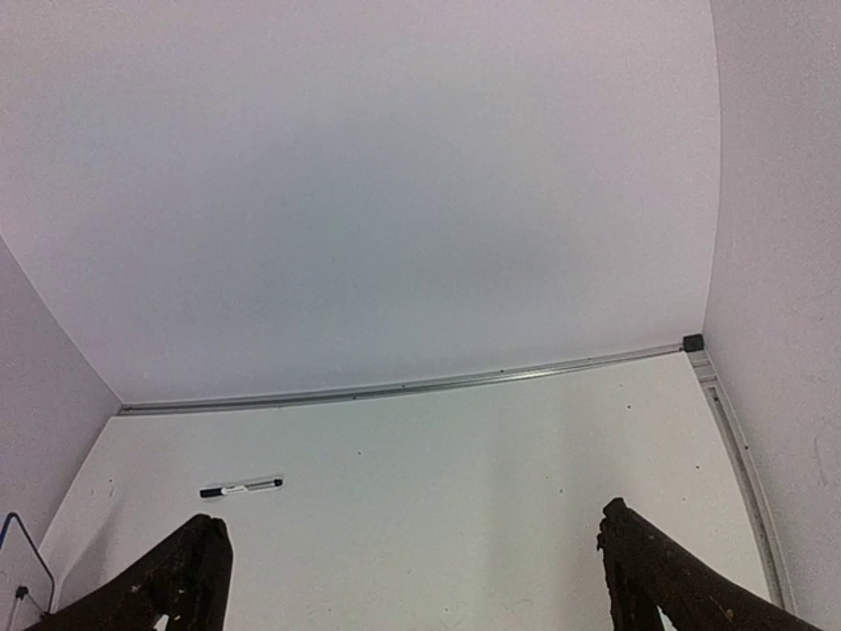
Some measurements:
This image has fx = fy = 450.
- Tell me how far the end effector's fingertips are from the whiteboard located at x=434, y=509. No need to be exact.
- ~0.44 m
